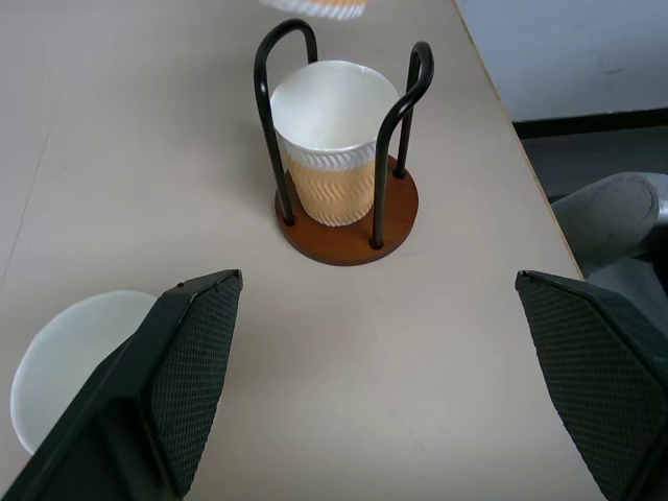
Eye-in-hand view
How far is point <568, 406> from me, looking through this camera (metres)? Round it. 0.08 metres
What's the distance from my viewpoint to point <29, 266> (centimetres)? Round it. 30 centimetres
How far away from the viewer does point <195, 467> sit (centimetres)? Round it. 8 centimetres
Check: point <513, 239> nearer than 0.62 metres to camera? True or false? true
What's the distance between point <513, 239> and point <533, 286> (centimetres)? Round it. 22 centimetres
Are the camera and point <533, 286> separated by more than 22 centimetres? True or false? false
